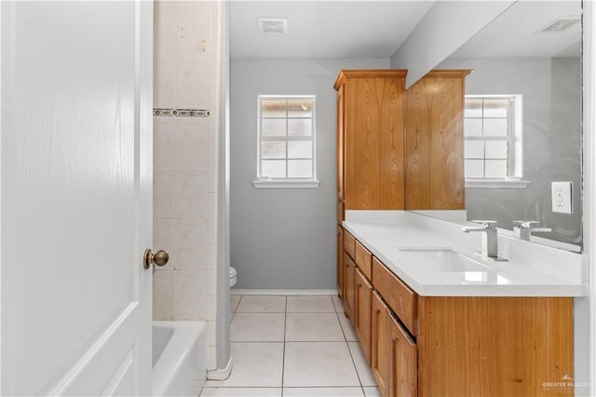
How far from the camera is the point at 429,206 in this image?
2.74m

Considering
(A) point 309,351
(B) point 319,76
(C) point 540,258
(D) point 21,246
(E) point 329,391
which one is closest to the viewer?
(D) point 21,246

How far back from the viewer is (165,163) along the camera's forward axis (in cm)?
206

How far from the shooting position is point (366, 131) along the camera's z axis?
3.25 meters

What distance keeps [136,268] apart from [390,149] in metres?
2.68

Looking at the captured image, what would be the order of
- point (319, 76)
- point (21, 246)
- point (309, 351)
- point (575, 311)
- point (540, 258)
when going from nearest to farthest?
point (21, 246), point (575, 311), point (540, 258), point (309, 351), point (319, 76)

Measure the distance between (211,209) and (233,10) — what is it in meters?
1.70

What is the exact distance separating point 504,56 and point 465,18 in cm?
59

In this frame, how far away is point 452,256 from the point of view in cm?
199

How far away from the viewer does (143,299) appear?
1.04 meters

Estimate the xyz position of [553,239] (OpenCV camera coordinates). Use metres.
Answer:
(1.00, 0.16, 1.45)

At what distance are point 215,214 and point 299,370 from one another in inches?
42.2

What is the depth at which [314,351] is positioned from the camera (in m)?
2.49

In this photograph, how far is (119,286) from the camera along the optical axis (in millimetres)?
875

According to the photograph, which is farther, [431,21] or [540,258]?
[431,21]

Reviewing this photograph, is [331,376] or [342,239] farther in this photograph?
[342,239]

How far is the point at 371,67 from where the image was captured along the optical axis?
12.5 ft

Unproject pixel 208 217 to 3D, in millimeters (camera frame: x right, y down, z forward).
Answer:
(-506, 107, 2070)

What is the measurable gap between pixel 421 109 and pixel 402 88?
1.67ft

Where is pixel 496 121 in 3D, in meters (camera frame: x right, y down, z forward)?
(0.98, -0.38, 1.81)

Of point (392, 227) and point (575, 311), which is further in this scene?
point (392, 227)

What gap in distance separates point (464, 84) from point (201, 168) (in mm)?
1615

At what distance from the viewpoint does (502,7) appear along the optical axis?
5.97 ft
